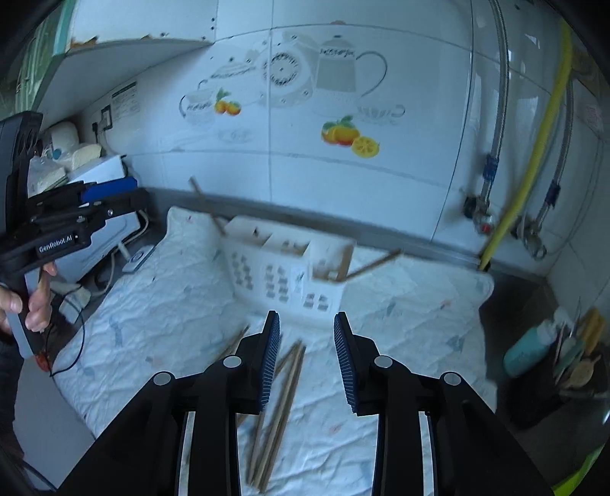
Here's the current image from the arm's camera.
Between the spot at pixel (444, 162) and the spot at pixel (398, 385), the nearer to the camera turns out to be the spot at pixel (398, 385).
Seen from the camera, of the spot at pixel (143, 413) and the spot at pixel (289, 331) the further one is the spot at pixel (289, 331).
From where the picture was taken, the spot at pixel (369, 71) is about 26.6 cm away.
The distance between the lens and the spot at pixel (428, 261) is 39.2 cm.
